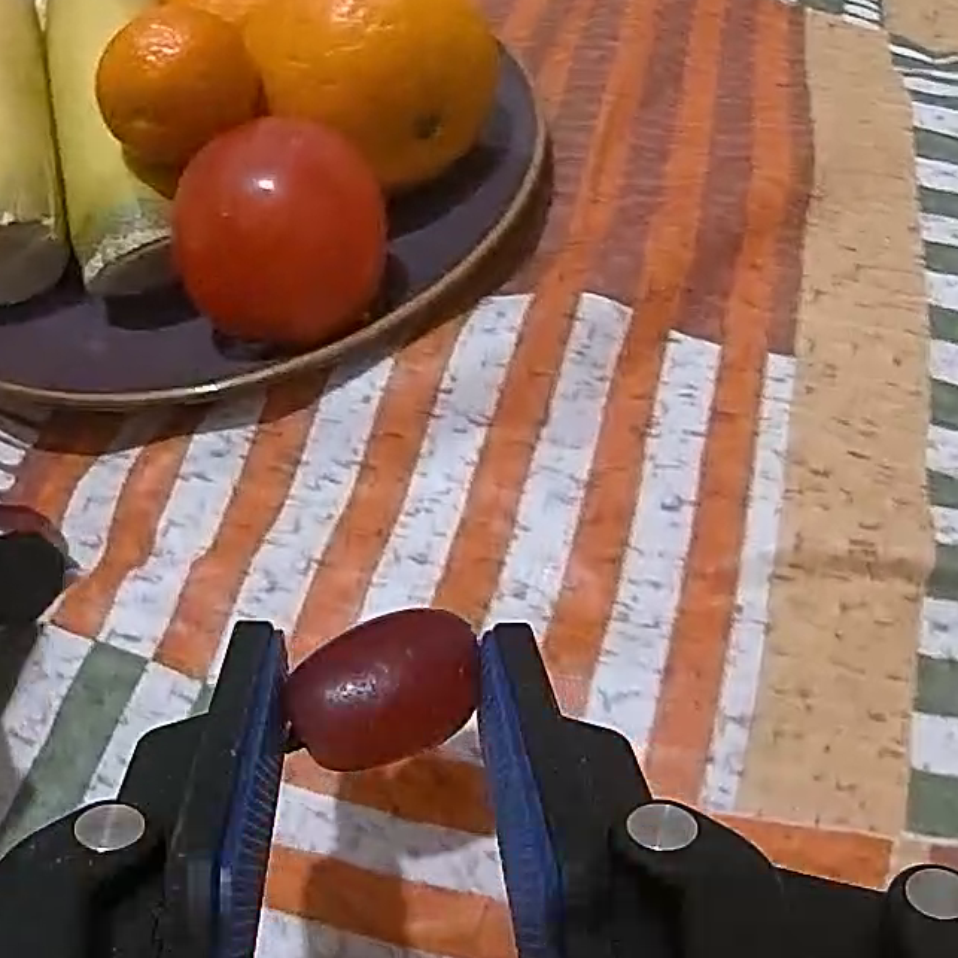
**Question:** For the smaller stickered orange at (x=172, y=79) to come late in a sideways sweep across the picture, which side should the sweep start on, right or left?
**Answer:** Right

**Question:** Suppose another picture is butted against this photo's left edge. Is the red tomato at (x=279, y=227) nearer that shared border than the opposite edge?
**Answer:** Yes

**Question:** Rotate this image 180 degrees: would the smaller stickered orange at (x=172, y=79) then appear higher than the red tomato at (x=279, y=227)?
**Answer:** No

